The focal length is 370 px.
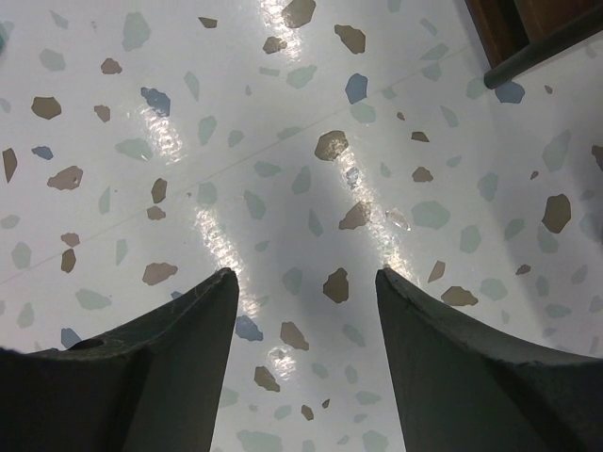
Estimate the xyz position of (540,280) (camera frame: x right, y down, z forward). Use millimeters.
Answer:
(131, 27, 207)

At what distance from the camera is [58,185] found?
0.204 meters

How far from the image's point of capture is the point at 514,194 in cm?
20.2

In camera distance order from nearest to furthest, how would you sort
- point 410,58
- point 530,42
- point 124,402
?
point 124,402 < point 530,42 < point 410,58

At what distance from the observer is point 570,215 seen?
0.666ft

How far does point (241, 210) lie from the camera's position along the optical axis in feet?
0.672

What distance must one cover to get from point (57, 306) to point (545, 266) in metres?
0.280

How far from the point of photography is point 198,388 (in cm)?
9.8

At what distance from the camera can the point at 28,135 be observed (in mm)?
201

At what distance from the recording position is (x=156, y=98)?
19.8 centimetres

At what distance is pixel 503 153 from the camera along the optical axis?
200mm

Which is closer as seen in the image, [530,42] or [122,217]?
[530,42]

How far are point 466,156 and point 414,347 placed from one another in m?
0.138

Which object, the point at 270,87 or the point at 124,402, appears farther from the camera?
the point at 270,87

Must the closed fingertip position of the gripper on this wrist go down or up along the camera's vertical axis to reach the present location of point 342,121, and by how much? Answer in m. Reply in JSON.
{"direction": "up", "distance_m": 0.077}

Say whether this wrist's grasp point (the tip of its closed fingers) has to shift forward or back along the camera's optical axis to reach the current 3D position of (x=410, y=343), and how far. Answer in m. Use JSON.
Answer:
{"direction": "back", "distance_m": 0.048}

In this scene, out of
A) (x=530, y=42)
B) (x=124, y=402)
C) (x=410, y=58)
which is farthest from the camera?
(x=410, y=58)

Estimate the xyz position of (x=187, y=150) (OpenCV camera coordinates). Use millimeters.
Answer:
(-66, -44, 201)

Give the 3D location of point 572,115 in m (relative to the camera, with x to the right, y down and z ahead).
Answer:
(0.142, -0.063, 0.197)

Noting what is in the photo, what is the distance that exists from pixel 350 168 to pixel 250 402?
0.148m

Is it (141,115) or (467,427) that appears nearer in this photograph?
(467,427)

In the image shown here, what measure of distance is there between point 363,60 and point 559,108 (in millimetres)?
108

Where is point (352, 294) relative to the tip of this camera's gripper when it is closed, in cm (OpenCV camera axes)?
(2.6, 1.7, 6.0)

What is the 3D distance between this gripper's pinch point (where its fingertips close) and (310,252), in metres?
0.058

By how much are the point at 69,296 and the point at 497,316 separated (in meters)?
0.246

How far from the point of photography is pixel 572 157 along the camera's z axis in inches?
7.85

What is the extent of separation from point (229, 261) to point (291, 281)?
0.120 ft
